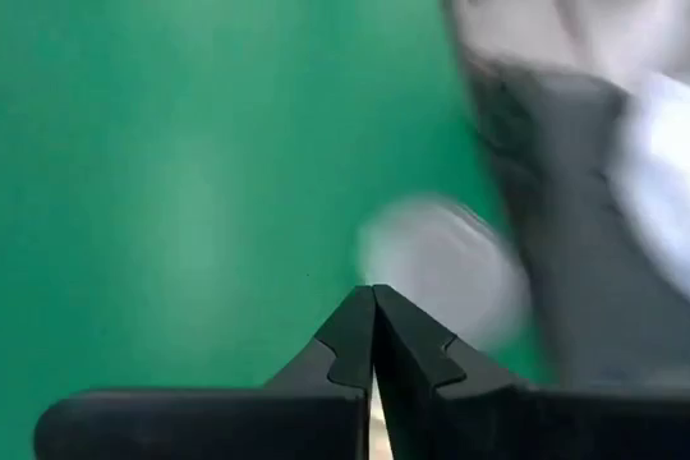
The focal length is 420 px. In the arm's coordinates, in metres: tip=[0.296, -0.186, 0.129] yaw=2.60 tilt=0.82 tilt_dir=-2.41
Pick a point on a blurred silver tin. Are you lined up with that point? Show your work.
Blurred silver tin: pixel (438, 261)
Going straight down, the gripper lands at: (282, 367)
Offset right in the image ≈ 0.106 m
Offset up in the image ≈ 0.074 m
Image right, in the arm's axes = (cos(yaw), sin(yaw)) = (cos(2.60), sin(2.60)) = (-0.857, 0.516)
Image up, in the arm's axes = (-sin(yaw), cos(yaw)) = (-0.516, -0.857)
Move = offset right × image right + offset up × image up = 0.106 × (-0.857, 0.516) + 0.074 × (-0.516, -0.857) = (-0.129, -0.009) m
Target = tip + move = (0.296, -0.186) + (-0.129, -0.009) = (0.167, -0.195) m
Distance to move = √((-0.129)² + (-0.009)²) = 0.129 m
Lined up (within 0.02 m)? 0.129 ≥ 0.02, so no
